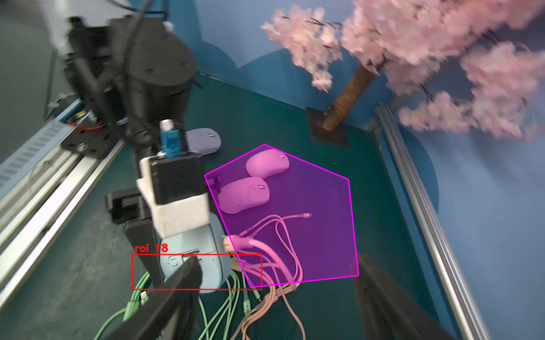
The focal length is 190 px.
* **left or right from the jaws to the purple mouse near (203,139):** Left
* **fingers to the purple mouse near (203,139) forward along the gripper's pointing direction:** 35.0 centimeters
